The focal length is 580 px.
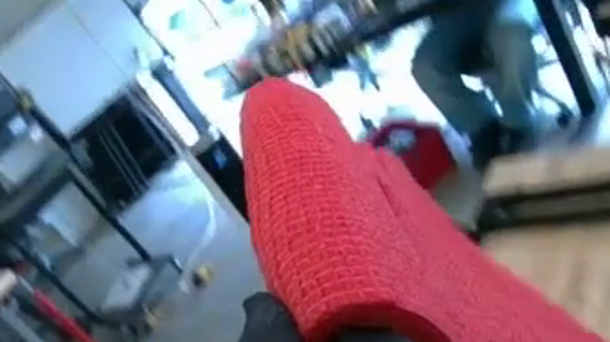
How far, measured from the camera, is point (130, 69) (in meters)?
4.749

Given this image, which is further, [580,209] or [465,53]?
[465,53]

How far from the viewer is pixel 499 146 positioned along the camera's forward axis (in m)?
2.636

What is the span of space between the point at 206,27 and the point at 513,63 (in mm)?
2624

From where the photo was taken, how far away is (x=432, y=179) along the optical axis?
2695mm

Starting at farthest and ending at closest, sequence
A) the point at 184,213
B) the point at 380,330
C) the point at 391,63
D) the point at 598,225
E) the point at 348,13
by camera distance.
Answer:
the point at 184,213 > the point at 391,63 > the point at 348,13 > the point at 598,225 > the point at 380,330

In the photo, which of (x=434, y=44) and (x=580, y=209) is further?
(x=434, y=44)

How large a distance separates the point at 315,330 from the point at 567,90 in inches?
108.19

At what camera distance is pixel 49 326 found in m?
3.505

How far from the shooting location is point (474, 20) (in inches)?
97.15

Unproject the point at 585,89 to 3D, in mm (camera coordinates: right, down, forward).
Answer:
(1121, -320, 2476)

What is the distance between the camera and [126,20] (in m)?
4.691

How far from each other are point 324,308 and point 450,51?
2.594 metres

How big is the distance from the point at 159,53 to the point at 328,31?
278.2cm

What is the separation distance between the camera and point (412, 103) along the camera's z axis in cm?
339.5

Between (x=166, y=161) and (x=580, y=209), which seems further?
(x=166, y=161)

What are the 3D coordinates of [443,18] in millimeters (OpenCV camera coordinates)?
(563, -617, 2524)

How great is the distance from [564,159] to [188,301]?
8.723 feet

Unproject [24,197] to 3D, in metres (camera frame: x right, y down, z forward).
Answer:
(-1.583, 0.145, 3.153)

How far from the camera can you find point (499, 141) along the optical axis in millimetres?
2640

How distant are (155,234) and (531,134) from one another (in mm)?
2888

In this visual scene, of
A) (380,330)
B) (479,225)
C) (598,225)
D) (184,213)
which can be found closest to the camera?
(380,330)

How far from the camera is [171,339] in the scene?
298.3cm
